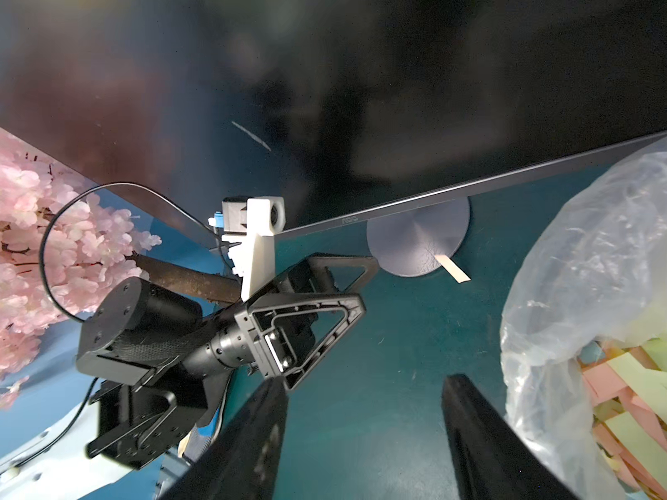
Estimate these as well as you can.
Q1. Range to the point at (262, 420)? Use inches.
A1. 3.4 in

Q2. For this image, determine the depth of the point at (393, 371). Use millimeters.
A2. 451 mm

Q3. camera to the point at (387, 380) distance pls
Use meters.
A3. 0.454 m

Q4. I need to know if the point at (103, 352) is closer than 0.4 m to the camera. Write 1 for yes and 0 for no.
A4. 1

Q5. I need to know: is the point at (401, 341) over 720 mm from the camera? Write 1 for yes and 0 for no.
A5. 0

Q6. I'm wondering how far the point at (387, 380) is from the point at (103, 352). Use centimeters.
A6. 36.2 cm

